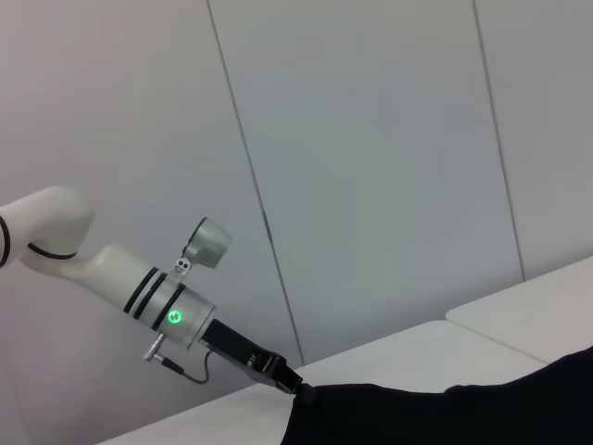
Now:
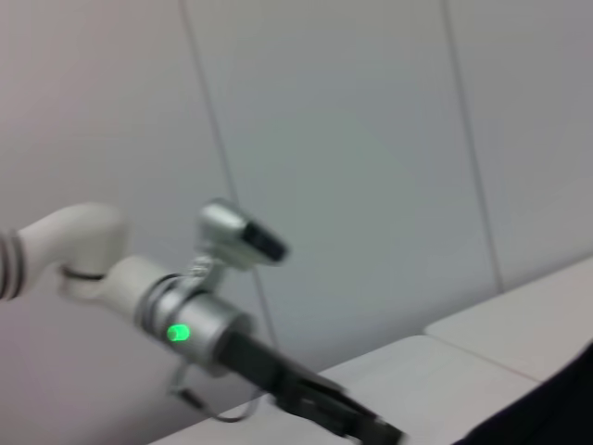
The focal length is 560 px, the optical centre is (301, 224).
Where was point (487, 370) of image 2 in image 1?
[510, 359]
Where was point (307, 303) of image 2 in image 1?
[326, 285]
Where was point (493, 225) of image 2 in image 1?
[520, 213]
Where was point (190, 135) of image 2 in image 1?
[214, 112]
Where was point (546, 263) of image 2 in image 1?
[573, 253]
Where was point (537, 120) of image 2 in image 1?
[571, 105]
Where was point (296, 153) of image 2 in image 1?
[321, 133]
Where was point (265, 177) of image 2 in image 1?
[288, 157]
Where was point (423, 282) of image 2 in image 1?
[446, 268]
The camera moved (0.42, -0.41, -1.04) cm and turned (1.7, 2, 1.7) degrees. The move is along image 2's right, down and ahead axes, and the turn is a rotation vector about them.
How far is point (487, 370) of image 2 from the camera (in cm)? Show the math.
Same point in image 1: (510, 359)
Lens distortion: small
With the camera's turn undone = (510, 359) rotated by (-1.7, -2, -1.7) degrees = (494, 369)
Parallax in x = 494 - 487 = 7 px, too small to triangulate
Depth: about 70.8 cm
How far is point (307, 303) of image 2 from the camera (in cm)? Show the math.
Same point in image 1: (326, 285)
Lens distortion: small
With the camera's turn undone = (326, 285) rotated by (-1.7, -2, -1.7) degrees = (309, 301)
Parallax in x = 309 - 307 = 2 px, too small to triangulate
Depth: about 91.3 cm
